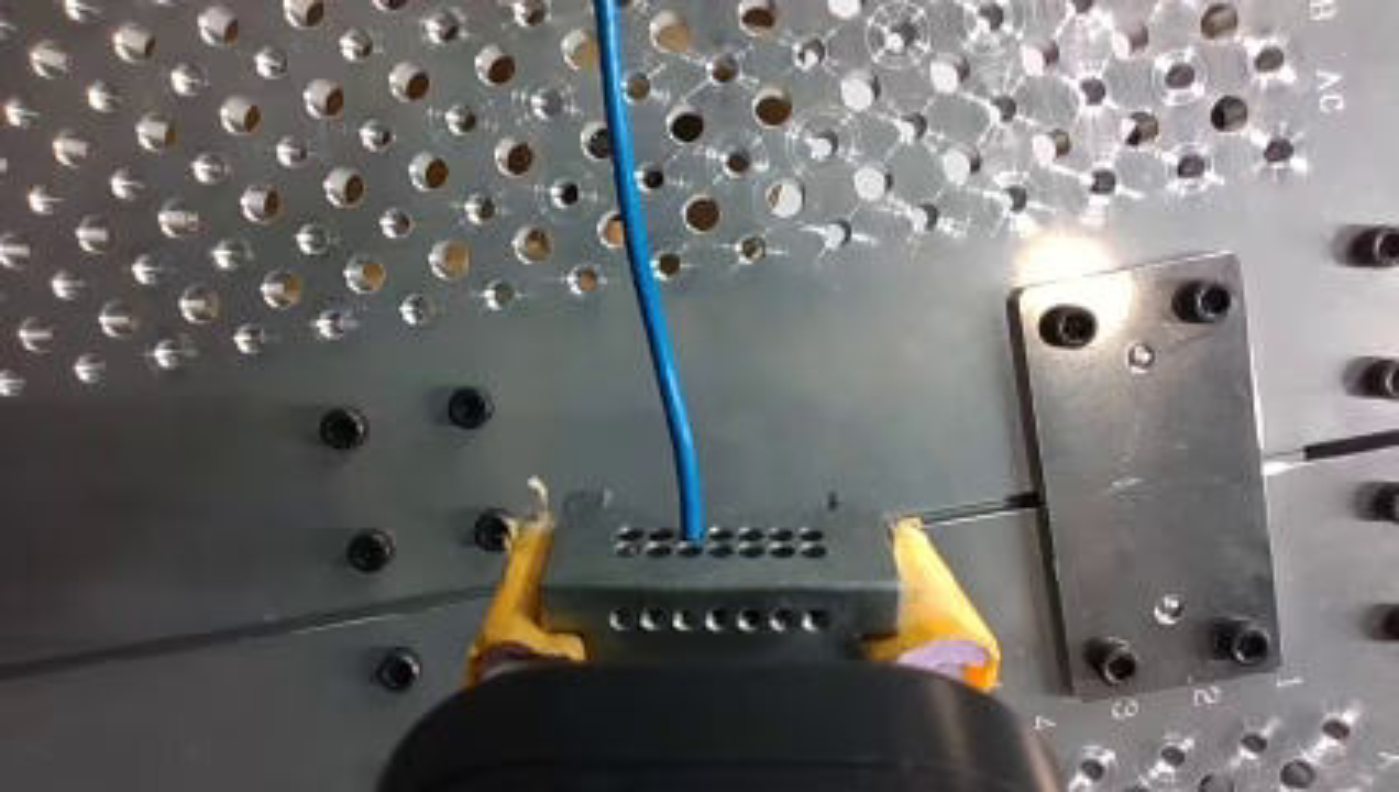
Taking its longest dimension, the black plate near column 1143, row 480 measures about 0.10 meters.
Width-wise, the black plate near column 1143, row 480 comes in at 0.05 meters.
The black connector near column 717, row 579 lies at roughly 0.11 meters from the camera.
